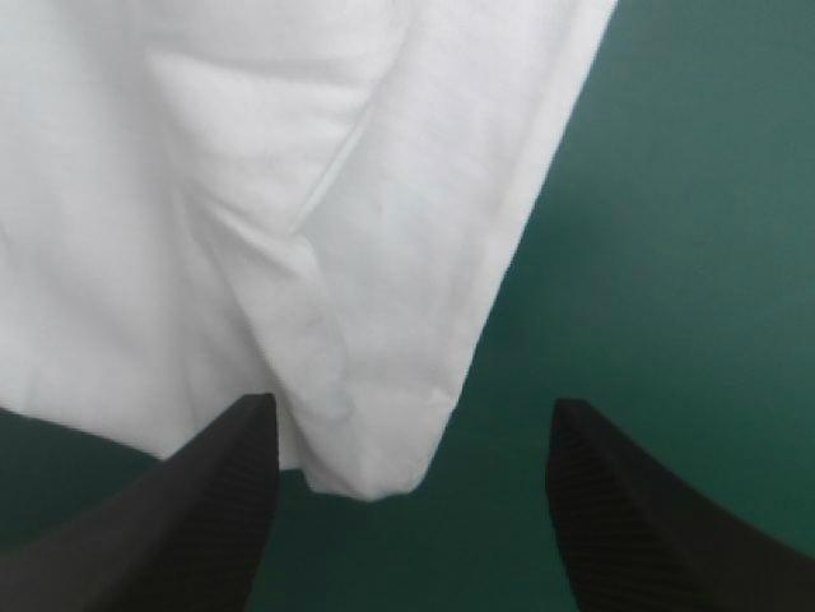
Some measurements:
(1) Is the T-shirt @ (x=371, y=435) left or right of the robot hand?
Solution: Left
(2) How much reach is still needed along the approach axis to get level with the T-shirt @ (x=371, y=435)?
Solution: 3 cm
